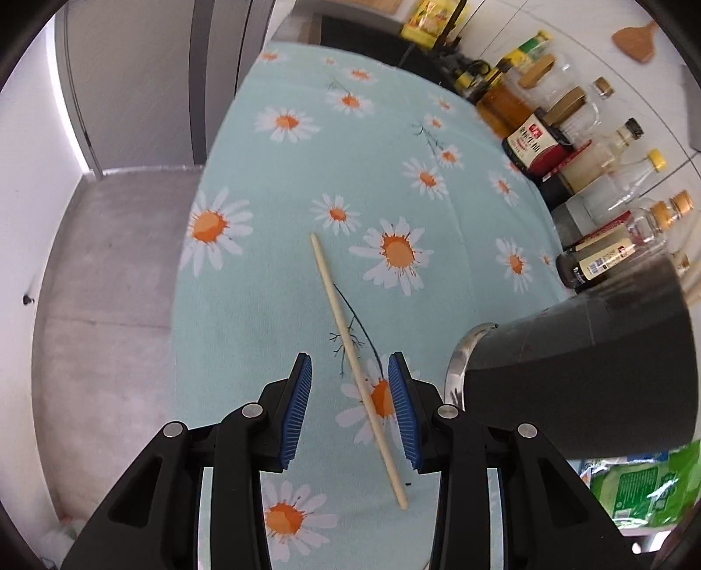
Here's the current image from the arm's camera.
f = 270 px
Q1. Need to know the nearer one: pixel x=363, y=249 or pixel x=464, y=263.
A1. Pixel x=363, y=249 is nearer the lens.

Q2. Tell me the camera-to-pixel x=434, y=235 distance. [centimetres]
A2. Approximately 22.2 cm.

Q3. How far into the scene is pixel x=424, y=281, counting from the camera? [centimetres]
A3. Approximately 20.0 cm.

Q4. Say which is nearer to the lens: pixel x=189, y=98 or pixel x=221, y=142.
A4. I'd say pixel x=221, y=142.

